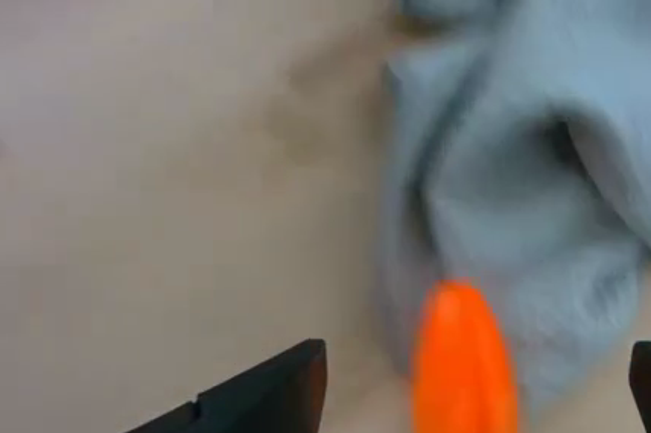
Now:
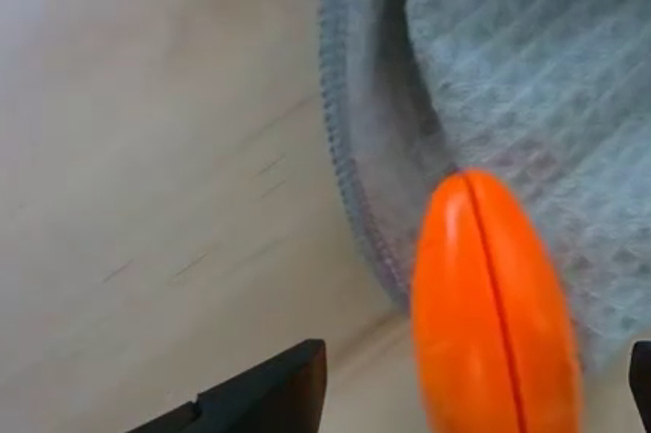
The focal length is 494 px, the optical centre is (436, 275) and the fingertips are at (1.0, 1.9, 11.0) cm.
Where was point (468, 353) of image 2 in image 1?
[451, 397]
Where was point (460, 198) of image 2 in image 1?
[451, 298]
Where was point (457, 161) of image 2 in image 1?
[448, 277]
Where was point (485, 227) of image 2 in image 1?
[467, 319]
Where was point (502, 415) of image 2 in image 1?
out of view
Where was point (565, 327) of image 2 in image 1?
[512, 384]
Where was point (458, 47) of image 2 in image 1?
[456, 208]
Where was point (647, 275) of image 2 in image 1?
[562, 355]
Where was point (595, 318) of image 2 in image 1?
[530, 381]
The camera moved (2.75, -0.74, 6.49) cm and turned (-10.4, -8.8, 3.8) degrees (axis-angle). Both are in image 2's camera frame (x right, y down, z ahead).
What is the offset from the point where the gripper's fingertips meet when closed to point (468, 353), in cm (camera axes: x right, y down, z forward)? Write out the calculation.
In image 1: (451, 397)
Lens distortion: small
Corrected for the turn = (451, 397) rotated by (10.4, 8.8, -3.8) degrees = (532, 302)
Shift in x = 532 - 468 = 64 px
Pixels from centre = 532 - 436 = 96 px
Depth = (focal length · move right - pixels from centre · move ahead) / shift = (494 · 2.75 - 96 · 6.49) / 64 = (1358.5 - 623.04) / 64 = 735.46 / 64 = 11.5 cm
Right of the camera = (x - centre x) · depth / focal length = (468 - 436) · 11.5 / 494 = 0.7 cm
Down from the camera = (y - centre y) · depth / focal length = (353 - 275) · 11.5 / 494 = 1.8 cm
From the fingertips = (right, down, depth) - fingertips = (0.7, 1.8, 11.5) - (1.0, 1.9, 11.0) = (-0.3, -0.1, 0.5) cm
Between the fingers? maybe
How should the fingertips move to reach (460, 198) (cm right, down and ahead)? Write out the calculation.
In image 1: (451, 298)
Lens distortion: small
Corrected for the turn = (451, 298) rotated by (10.4, 8.8, -3.8) degrees = (527, 204)
Shift in x = 527 - 460 = 67 px
Pixels from centre = 527 - 436 = 91 px
Depth = (focal length · move right - pixels from centre · move ahead) / shift = (494 · 2.75 - 91 · 6.49) / 67 = (1358.5 - 590.59) / 67 = 767.91 / 67 = 11.5 cm
Right of the camera = (x - centre x) · depth / focal length = (460 - 436) · 11.5 / 494 = 0.6 cm
Down from the camera = (y - centre y) · depth / focal length = (198 - 275) · 11.5 / 494 = -1.8 cm
From the fingertips = (right, down, depth) - fingertips = (0.6, -1.8, 11.5) - (1.0, 1.9, 11.0) = (-0.4, -3.7, 0.5) cm
Between the fingers? no
